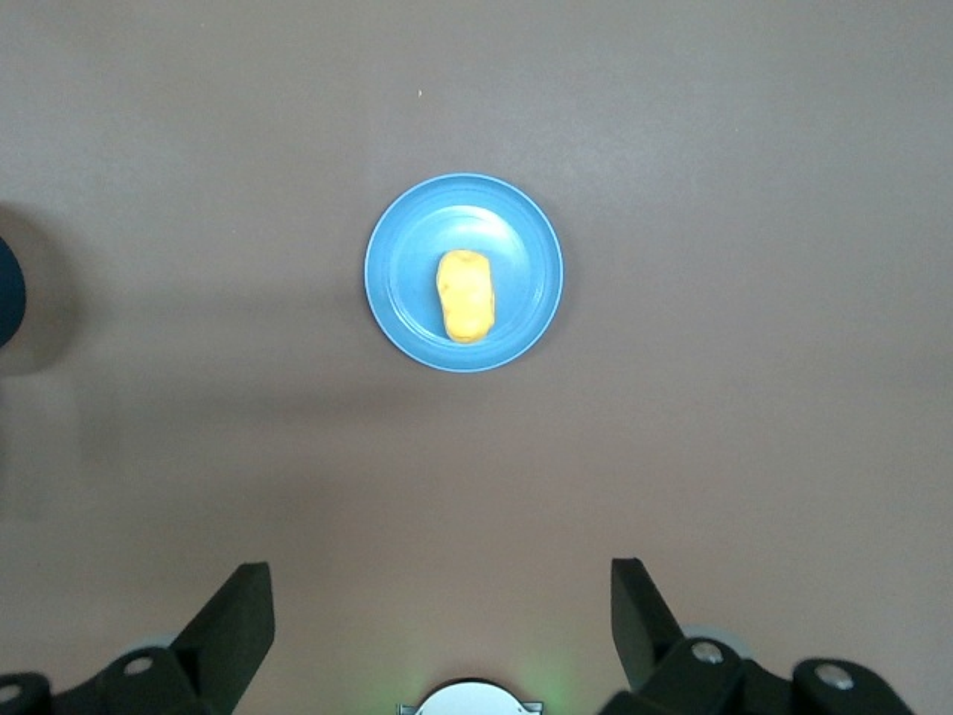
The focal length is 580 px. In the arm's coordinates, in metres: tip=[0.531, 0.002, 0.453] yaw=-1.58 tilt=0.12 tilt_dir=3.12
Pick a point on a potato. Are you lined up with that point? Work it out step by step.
Potato: at (465, 294)
Where the gripper would land: (464, 324)
Gap right in the image ≈ 0.001 m
Gap up in the image ≈ 0.029 m
Image right, in the arm's axes = (cos(yaw), sin(yaw)) = (cos(-1.58), sin(-1.58)) = (-0.009, -1.000)
Image up, in the arm's axes = (-sin(yaw), cos(yaw)) = (1.000, -0.009)
Move = gap right * image right + gap up * image up = 0.001 * (-0.009, -1.000) + 0.029 * (1.000, -0.009) = (0.029, -0.001) m
Target = tip + move = (0.531, 0.002) + (0.029, -0.001) = (0.560, 0.001) m
Length of the move = sqrt(0.029^2 + (-0.001)^2) = 0.029 m
Lined up (within 0.02 m)? 0.029 >= 0.02, so no
